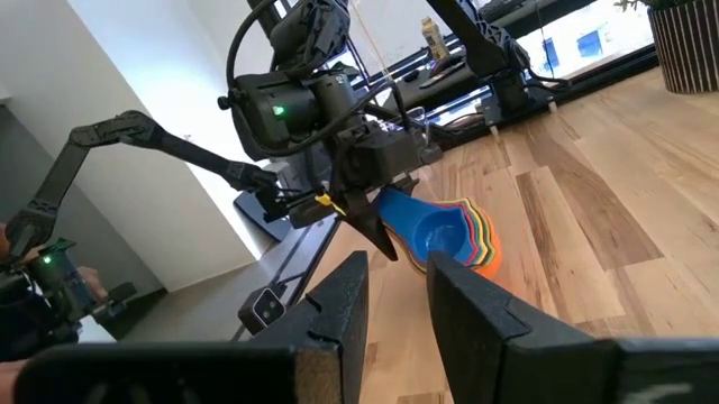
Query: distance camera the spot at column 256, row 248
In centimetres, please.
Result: It's roughly 331.2 centimetres from the lens.
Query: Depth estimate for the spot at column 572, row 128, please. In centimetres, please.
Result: Maybe 56.2 centimetres.
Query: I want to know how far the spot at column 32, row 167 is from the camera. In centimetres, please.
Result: The camera is 311.9 centimetres from the spot at column 32, row 167.
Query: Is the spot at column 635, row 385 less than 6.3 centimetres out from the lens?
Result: yes
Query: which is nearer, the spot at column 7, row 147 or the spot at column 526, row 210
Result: The spot at column 526, row 210 is the nearer one.
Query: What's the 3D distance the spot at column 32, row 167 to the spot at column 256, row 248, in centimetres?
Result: My estimate is 203.3 centimetres.
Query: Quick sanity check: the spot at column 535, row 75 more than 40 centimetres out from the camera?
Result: yes
